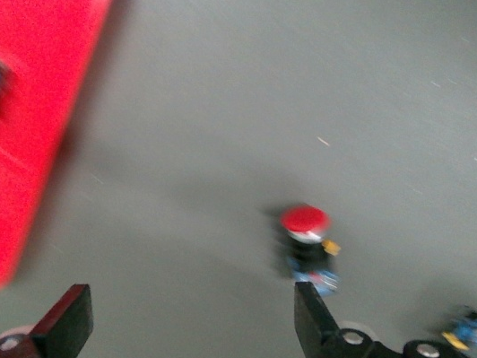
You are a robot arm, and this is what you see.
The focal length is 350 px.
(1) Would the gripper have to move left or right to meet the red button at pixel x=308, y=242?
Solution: right
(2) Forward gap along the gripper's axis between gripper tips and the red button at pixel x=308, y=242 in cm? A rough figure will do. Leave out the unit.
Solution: 14
